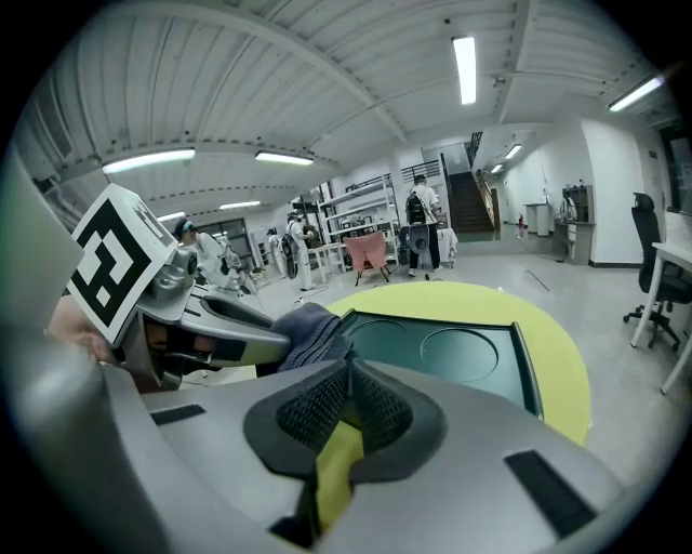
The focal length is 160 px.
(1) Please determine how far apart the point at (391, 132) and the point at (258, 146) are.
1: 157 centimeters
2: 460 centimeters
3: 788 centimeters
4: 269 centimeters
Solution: 4: 269 centimeters
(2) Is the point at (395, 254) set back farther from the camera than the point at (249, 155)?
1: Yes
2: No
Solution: 1: Yes
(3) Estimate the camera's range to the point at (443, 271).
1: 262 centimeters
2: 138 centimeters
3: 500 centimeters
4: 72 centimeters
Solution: 1: 262 centimeters
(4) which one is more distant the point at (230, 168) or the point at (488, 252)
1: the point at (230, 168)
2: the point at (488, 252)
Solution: 2: the point at (488, 252)
